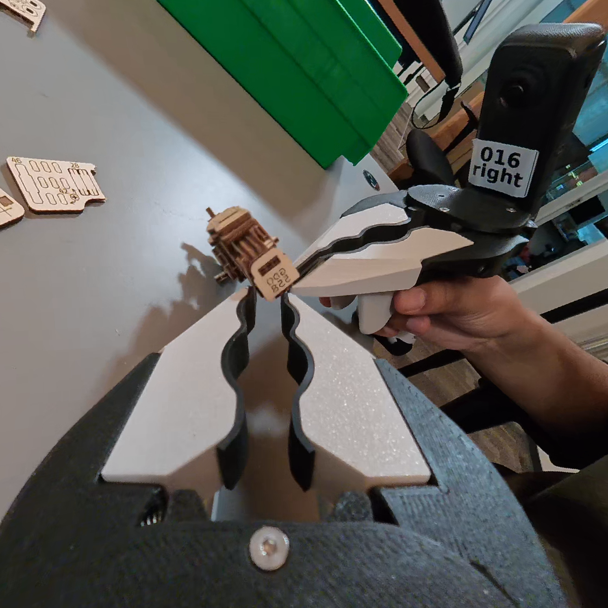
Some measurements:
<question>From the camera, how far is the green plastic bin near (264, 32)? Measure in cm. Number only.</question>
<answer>29.6</answer>
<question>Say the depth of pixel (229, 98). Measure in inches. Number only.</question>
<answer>11.9</answer>
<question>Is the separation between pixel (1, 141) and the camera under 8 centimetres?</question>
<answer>No</answer>
